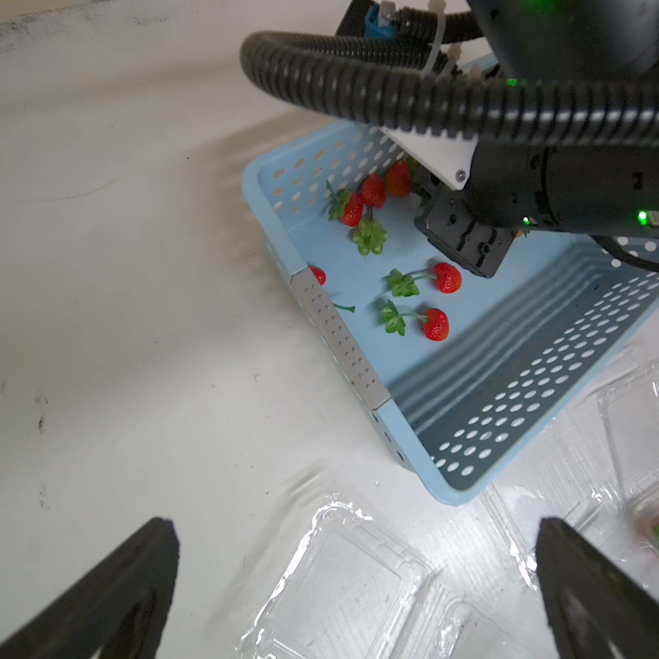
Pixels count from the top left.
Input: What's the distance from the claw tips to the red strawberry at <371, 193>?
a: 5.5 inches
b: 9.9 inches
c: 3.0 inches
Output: b
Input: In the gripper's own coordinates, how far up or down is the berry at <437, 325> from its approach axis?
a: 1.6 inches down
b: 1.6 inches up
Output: a
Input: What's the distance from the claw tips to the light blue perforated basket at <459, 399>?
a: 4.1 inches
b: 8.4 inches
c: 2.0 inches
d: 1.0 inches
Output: b
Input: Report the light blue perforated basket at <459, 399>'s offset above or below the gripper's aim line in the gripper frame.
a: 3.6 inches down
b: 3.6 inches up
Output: a
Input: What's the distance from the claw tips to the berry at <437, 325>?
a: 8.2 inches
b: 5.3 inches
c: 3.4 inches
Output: a
